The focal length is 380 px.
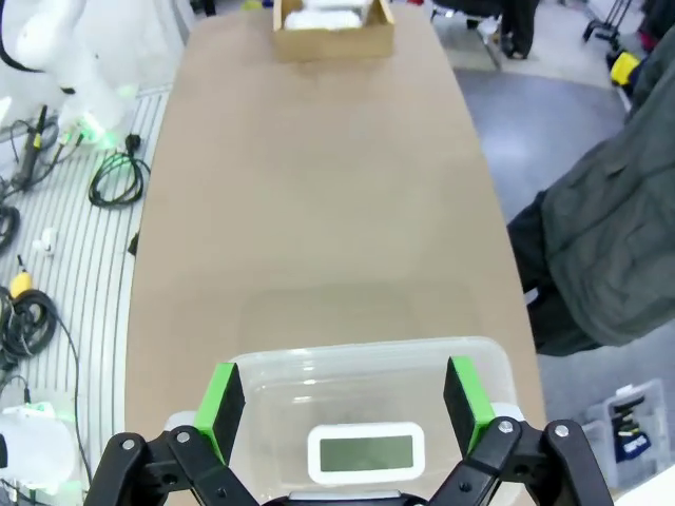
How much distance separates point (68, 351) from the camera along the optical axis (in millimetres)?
623

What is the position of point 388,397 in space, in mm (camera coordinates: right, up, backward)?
(66, -181, -483)

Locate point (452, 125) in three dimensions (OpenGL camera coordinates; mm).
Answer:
(213, 252, -666)

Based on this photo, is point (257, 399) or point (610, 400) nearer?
point (257, 399)

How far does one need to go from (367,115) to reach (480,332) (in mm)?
429

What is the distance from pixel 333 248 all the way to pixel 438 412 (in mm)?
277

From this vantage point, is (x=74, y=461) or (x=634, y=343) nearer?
(x=74, y=461)

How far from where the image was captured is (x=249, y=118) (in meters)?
0.671

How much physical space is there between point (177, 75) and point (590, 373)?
1.803m

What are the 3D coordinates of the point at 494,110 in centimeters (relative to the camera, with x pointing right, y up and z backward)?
(86.0, 83.7, -189.9)

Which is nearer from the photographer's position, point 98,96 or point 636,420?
point 98,96

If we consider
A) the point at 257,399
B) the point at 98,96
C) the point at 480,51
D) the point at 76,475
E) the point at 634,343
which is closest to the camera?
the point at 257,399

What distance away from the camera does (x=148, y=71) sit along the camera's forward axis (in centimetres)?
177.2

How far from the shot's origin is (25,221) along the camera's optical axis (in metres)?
0.741

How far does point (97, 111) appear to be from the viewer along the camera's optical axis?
763mm

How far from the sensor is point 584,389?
4.356ft

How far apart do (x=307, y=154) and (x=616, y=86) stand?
2.799m

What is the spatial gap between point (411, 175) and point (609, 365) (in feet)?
4.744

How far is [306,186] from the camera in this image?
0.610m

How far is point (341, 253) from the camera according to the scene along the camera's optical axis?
56.4 cm

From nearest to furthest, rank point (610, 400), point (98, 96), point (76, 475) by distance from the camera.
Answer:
point (76, 475)
point (98, 96)
point (610, 400)

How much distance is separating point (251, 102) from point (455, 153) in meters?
0.394

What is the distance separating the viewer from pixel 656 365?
4.422 feet
